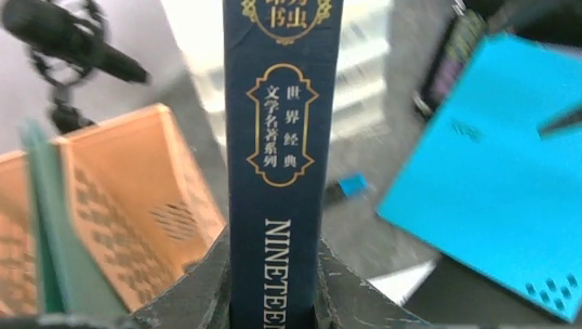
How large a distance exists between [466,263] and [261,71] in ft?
1.73

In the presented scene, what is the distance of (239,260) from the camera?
8.5 cm

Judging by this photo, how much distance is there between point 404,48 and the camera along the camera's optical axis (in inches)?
29.67

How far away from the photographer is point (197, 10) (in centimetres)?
50.1

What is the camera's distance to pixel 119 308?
1.157 feet

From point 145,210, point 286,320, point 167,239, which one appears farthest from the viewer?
point 167,239

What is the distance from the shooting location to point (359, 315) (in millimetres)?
77

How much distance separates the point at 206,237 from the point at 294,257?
0.28 m

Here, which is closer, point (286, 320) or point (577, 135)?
point (286, 320)

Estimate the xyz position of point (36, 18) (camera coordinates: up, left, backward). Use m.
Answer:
(0.134, 0.235, -0.424)

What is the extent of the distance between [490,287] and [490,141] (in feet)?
0.59

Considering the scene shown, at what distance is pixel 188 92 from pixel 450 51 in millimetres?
403

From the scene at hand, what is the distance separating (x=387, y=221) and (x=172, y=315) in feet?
1.75

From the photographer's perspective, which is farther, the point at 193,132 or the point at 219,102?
the point at 193,132

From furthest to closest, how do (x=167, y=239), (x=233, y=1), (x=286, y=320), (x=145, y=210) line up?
(x=167, y=239) → (x=145, y=210) → (x=286, y=320) → (x=233, y=1)

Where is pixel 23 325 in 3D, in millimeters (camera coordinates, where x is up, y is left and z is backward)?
(-12, 20, -34)

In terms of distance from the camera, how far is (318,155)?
73 millimetres

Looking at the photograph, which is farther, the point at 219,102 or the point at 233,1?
the point at 219,102

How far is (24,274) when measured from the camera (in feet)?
1.26

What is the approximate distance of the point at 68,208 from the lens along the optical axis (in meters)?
0.32

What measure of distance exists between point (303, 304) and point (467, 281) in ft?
1.64

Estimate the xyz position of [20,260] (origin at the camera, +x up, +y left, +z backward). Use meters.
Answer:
(-0.080, 0.228, -0.384)

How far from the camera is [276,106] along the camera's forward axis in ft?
0.23
